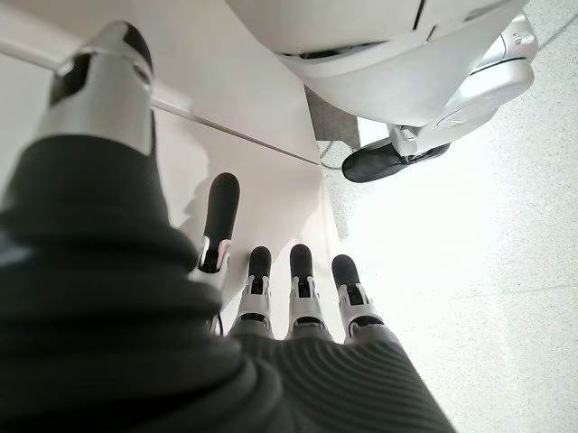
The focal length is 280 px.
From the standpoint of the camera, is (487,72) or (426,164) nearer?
(487,72)

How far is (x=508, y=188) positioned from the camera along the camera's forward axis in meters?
0.503

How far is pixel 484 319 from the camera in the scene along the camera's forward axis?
53.4 centimetres

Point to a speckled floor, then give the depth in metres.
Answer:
(470, 234), 0.527 metres

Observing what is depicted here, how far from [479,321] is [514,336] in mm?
59

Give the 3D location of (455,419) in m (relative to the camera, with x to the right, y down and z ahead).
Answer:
(0.361, 0.429, 0.568)

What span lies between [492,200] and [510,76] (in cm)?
40.1

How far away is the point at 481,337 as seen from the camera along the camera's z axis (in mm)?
539

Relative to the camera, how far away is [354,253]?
23.11 inches

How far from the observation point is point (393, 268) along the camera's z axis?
1.869 ft

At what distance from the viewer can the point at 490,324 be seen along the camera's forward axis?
533 millimetres

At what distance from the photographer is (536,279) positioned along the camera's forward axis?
1.657 ft

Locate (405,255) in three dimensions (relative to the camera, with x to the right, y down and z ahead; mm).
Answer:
(264, 109, 560)

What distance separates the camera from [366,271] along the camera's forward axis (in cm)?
58.5

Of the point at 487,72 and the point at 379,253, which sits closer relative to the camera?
the point at 487,72

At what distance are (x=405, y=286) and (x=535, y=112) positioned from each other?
37.2 centimetres

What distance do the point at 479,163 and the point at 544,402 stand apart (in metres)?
0.453
